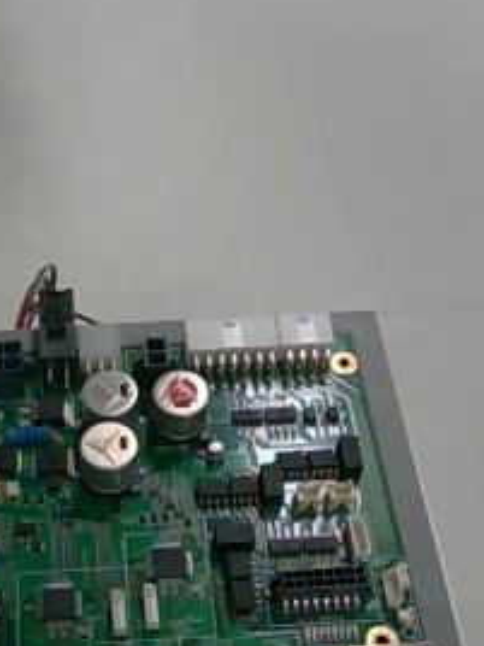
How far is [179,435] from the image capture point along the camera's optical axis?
30.2cm

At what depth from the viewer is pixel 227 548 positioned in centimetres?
27.9

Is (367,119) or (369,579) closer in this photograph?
(369,579)

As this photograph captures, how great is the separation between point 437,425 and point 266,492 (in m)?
0.226

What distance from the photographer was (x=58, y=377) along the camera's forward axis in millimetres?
314

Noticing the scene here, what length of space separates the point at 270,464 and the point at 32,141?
1.274ft

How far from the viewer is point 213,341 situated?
0.322 meters

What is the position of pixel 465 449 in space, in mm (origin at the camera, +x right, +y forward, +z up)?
(111, 489, -65)

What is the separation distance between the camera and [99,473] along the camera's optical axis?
28.2cm

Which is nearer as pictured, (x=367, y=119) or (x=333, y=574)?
(x=333, y=574)

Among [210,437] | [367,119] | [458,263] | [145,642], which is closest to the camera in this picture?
[145,642]

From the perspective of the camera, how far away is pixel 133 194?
592mm

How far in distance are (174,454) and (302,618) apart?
6.6 centimetres

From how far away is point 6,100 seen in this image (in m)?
0.644

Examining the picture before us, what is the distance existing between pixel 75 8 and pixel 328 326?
0.478 m

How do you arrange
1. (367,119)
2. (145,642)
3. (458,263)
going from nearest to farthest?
(145,642)
(458,263)
(367,119)

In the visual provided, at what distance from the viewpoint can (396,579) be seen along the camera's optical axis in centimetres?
28.0

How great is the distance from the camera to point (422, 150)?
64.3 centimetres

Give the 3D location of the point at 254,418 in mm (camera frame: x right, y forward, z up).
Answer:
(4, 313, -32)

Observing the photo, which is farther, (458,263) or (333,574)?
(458,263)

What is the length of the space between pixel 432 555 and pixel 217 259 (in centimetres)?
30.2

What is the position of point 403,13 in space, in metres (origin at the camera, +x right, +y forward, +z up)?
(0.114, 0.744, 0.222)

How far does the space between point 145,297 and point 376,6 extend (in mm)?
338
